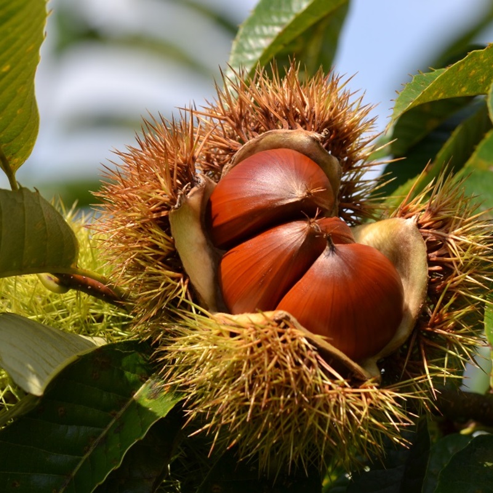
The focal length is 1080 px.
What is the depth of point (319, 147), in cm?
26.8
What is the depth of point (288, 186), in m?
0.254
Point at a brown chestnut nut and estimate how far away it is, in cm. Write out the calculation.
Location: (266, 196)
Endpoints: (206, 220), (324, 172)
Span in the image = √((324 - 206)² + (220 - 172)²) = 127 px
Real span ≈ 3.0 cm
Depth = focal length · real span / span in the image = 1080 · 3.0 / 127 = 25.5 cm
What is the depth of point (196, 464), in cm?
27.4
